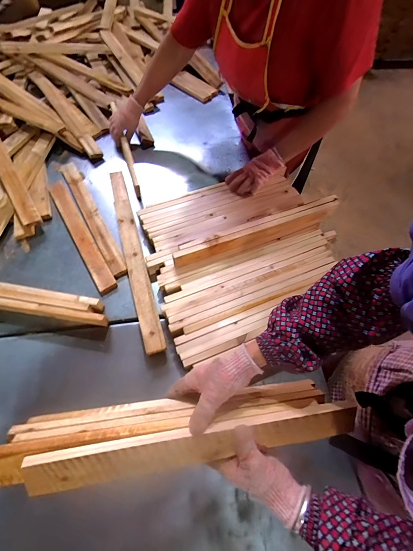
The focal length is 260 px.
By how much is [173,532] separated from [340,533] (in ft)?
1.100

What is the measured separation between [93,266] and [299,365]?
0.577 metres

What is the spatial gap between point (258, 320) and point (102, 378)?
392mm

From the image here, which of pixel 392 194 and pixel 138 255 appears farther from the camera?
pixel 392 194

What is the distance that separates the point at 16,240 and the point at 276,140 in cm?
89.3

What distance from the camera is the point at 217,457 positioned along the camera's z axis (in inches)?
15.04

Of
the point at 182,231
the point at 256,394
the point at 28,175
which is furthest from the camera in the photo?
the point at 28,175

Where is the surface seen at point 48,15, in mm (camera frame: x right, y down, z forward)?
(-669, -1099, 1083)

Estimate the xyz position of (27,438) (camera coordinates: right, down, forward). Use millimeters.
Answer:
(-247, 226, 355)

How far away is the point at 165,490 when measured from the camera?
20.00 inches

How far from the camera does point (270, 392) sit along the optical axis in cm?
45.9

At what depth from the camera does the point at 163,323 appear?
67.6 cm

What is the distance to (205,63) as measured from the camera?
43.77 inches

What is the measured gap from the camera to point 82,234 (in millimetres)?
757

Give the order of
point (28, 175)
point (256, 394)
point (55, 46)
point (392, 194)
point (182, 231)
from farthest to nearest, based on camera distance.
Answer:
point (392, 194) > point (55, 46) > point (28, 175) > point (182, 231) > point (256, 394)

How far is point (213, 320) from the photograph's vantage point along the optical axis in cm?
62.4

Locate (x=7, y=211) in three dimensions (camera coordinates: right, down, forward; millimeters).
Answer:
(-585, -189, 756)

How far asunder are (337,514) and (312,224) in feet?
2.136

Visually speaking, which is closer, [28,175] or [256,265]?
[256,265]

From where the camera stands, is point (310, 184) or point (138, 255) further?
point (310, 184)

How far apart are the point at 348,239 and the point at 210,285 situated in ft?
4.503

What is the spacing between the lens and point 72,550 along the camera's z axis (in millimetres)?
466

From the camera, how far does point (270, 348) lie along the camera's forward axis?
0.401m
